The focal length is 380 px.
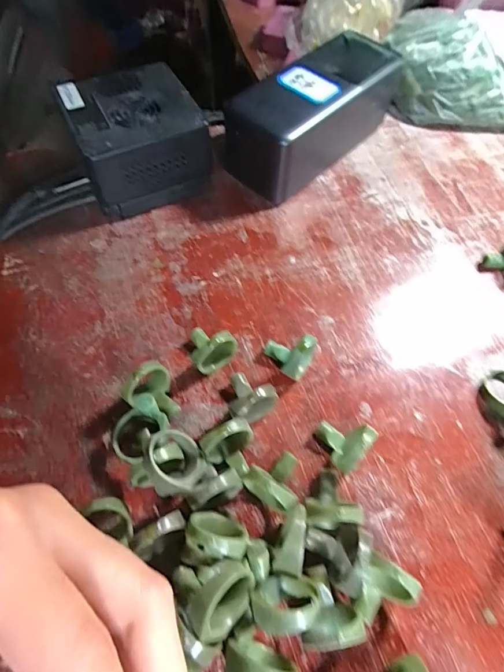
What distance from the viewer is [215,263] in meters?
0.238

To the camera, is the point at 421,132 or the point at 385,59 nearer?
the point at 385,59

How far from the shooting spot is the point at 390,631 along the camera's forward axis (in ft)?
0.503

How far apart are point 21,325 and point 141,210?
104mm

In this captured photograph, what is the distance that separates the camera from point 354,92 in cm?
24.2

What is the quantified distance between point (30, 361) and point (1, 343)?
0.069ft

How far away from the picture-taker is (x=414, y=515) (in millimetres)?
174

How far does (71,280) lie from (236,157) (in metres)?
0.133

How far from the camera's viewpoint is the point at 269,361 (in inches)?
8.18

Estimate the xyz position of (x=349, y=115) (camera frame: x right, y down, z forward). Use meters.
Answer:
(0.065, -0.145, 0.253)

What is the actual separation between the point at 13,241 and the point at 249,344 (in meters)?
0.164

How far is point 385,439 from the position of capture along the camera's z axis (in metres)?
0.189

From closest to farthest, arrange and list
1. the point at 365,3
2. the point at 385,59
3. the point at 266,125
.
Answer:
the point at 266,125 < the point at 385,59 < the point at 365,3

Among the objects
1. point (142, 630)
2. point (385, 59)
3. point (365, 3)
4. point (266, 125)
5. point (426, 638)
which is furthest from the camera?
point (365, 3)

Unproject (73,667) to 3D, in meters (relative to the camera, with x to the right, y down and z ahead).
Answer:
(-0.038, 0.071, 0.082)

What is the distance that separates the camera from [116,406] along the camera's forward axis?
0.638 feet

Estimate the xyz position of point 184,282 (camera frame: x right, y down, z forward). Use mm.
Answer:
(-41, -32, 231)

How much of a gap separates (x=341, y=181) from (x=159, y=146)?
0.422 ft

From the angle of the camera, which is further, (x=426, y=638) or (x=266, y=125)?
(x=266, y=125)

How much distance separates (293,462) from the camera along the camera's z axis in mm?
177

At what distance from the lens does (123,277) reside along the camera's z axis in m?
0.232

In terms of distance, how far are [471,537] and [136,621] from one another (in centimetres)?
14.6
